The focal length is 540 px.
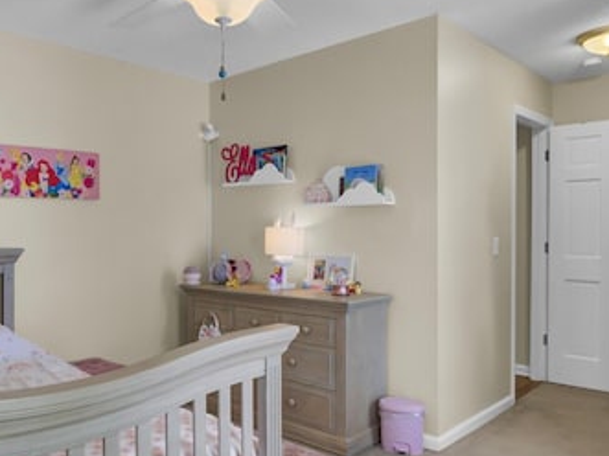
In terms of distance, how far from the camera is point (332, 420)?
304cm

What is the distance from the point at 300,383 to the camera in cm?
318

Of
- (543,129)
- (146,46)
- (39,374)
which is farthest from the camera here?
(543,129)

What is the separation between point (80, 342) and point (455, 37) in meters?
2.96

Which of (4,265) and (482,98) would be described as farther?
(482,98)

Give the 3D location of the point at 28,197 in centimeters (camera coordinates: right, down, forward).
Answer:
(-170, -19, 307)

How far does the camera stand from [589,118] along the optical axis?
15.3 ft

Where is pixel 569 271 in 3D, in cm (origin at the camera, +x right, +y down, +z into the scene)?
(198, 34, 461)

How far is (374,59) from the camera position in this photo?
341cm

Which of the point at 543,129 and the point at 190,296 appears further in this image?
the point at 543,129

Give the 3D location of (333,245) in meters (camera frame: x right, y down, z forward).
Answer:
(0.16, 0.12, 3.58)

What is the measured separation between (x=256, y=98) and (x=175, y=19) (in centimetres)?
111

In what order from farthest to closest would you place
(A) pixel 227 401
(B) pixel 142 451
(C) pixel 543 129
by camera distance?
1. (C) pixel 543 129
2. (A) pixel 227 401
3. (B) pixel 142 451

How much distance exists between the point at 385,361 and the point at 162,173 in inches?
79.9

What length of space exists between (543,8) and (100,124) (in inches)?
105

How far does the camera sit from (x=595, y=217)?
4.51 metres

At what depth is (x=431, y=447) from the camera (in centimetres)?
317

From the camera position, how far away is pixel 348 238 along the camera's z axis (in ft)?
11.6

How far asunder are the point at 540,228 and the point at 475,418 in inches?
72.4

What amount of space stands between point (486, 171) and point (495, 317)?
0.97 m

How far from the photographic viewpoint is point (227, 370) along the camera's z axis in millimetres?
1478

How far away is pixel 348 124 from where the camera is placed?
3534 mm

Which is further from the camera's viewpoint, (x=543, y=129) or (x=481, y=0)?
(x=543, y=129)
